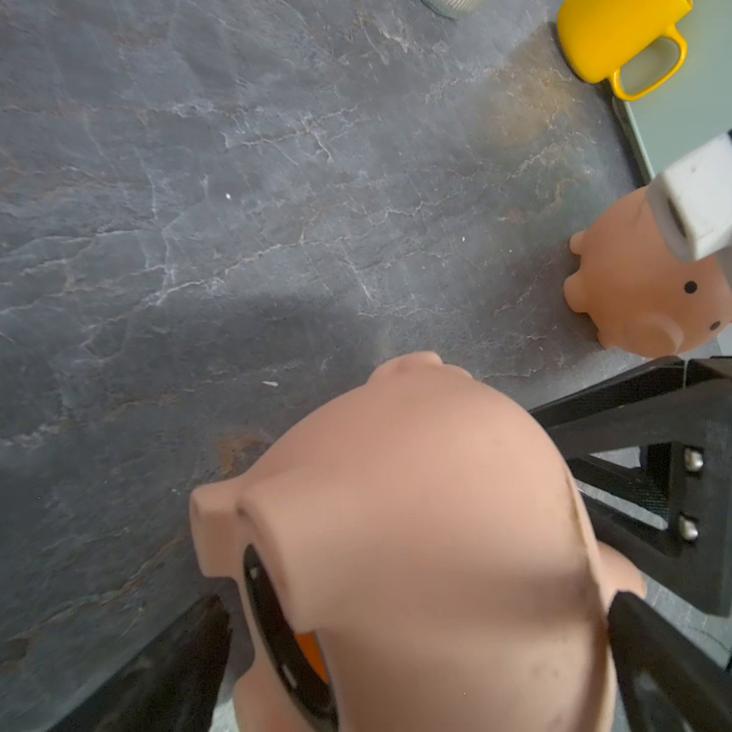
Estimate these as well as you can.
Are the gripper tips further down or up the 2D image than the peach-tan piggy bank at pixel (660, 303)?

down

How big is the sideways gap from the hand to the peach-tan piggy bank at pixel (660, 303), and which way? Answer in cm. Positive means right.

15.7

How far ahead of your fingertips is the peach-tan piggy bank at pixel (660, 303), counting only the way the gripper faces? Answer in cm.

18.8

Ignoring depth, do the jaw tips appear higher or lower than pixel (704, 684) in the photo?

higher

